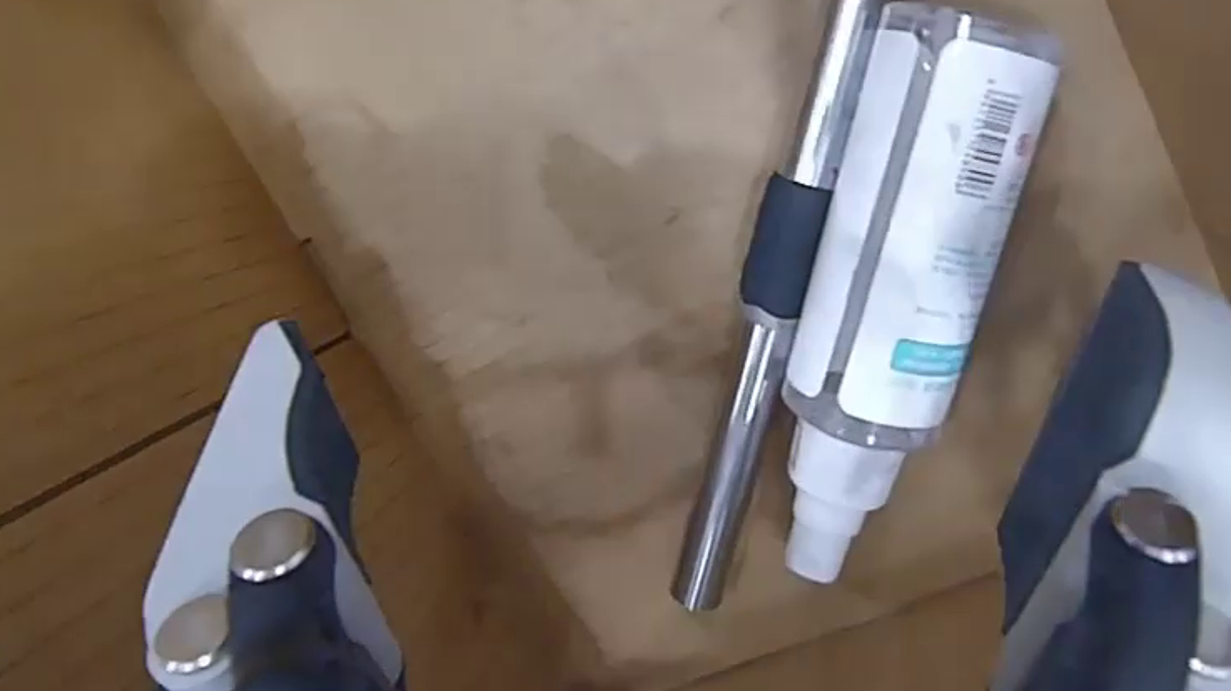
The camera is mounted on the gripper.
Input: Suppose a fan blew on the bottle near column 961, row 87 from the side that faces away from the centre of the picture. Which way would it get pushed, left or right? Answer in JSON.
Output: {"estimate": "left"}
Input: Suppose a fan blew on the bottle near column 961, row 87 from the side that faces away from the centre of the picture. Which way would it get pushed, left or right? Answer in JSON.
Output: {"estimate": "left"}
